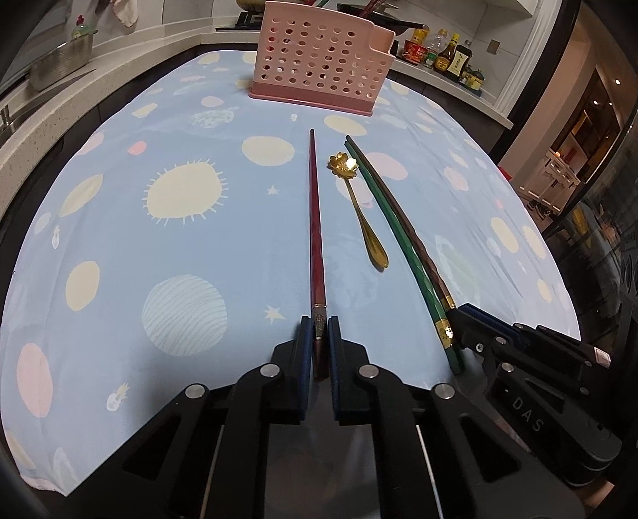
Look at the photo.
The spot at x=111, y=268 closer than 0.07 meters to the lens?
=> no
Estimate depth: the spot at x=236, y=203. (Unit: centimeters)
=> roughly 16.3 centimeters
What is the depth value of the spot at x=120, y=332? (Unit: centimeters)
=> roughly 9.6 centimeters
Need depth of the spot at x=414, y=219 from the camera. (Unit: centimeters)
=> roughly 20.0 centimeters
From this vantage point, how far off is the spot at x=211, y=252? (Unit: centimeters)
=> roughly 13.8 centimeters
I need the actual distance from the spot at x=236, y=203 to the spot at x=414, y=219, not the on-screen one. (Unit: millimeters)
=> roughly 146 millimeters
